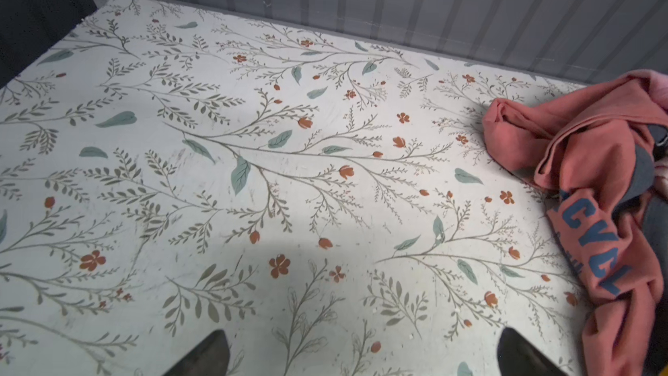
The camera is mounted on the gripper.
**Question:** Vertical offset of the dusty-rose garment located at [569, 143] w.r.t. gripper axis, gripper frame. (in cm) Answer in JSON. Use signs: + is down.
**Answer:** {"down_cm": -1.1}

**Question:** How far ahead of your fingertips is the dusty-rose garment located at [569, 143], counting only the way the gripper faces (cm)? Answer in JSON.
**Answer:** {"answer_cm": 17.9}

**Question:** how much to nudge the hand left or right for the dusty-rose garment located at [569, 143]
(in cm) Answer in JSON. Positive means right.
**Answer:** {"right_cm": 19.6}

